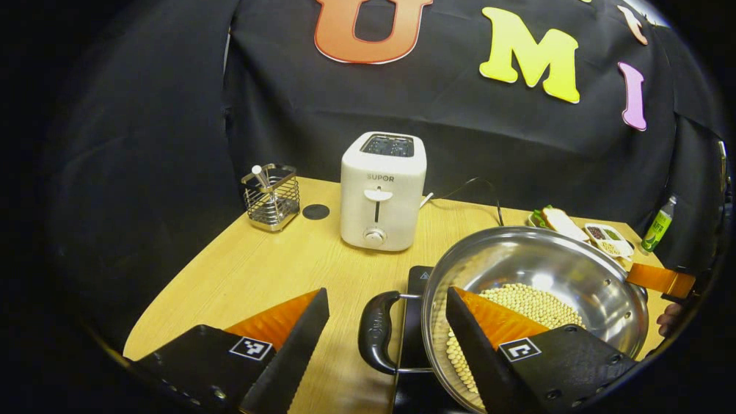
Point to the table, then give the depth in cm. If it isn't there, say 'none'.
[249, 280], 27.2 centimetres
What is the distance between the camera and the spot at [568, 81]? Reply in plain English.
Relative to the camera, the spot at [568, 81] sits at a depth of 39.1 centimetres.
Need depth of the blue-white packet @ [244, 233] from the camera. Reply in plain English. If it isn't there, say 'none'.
none
What distance separates the cooktop from the camera? Reply in plain English. If it isn't there, say 'none'.
As far as I can tell, the cooktop is 18.5 centimetres from the camera.
How far is the pot @ [536, 293] from where the picture was taken? Reply in plain English. If it isn't there, say 'none'.
The pot @ [536, 293] appears at a camera distance of 21.8 centimetres.
